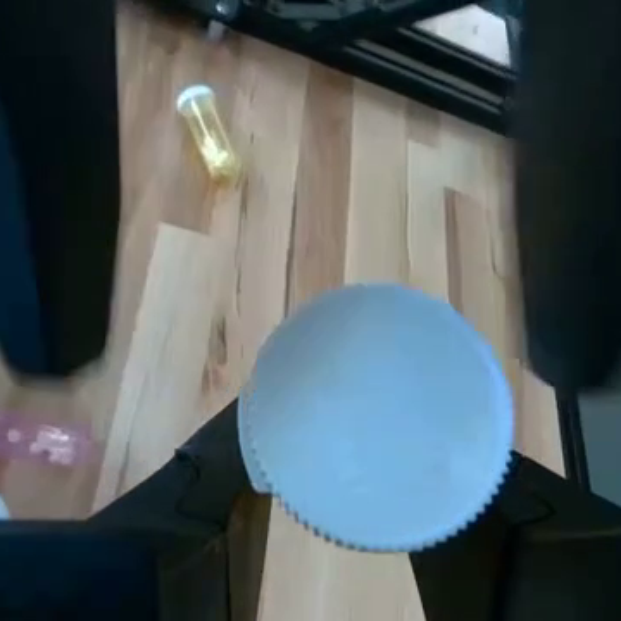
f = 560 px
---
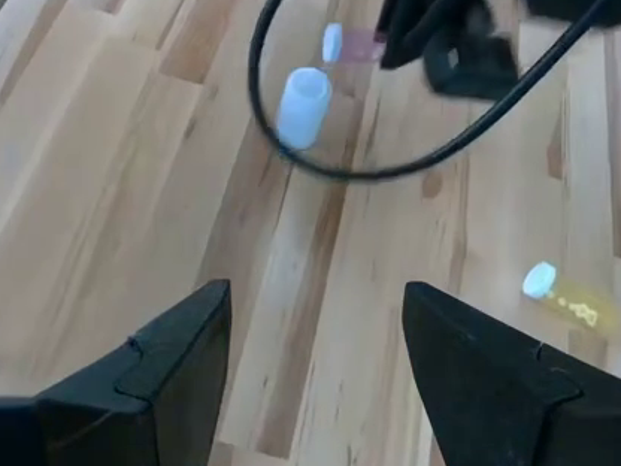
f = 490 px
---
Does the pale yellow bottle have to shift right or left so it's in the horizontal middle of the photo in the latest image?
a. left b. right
a.
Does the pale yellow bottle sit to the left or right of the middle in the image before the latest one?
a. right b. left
b.
